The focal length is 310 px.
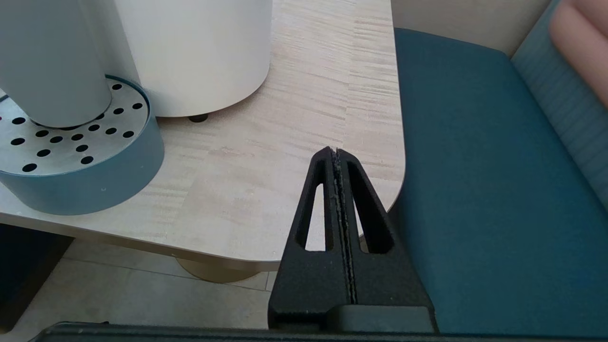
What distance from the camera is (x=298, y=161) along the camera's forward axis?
30.7 centimetres

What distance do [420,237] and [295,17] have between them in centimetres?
47.1

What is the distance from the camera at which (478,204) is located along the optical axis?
26.67 inches

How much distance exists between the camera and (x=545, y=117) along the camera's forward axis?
0.905m

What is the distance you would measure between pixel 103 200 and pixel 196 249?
0.281 feet

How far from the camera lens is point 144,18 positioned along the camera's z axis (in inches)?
9.13

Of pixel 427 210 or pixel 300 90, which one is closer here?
pixel 300 90

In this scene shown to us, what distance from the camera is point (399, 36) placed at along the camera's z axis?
1.145m

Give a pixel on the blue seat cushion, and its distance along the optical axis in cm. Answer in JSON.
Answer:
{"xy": [484, 190], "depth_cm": 70.3}

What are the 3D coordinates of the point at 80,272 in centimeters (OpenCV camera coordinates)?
(-70.2, 31.3, 94.6)

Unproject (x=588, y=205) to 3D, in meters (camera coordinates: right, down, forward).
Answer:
(0.659, 0.076, 0.703)

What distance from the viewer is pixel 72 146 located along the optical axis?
229mm

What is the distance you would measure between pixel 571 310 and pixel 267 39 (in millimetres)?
684

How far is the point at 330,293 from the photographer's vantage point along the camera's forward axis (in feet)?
0.227

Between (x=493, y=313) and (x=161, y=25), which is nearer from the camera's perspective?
(x=161, y=25)

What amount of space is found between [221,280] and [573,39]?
4.134ft

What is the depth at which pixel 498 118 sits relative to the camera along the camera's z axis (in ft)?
2.883
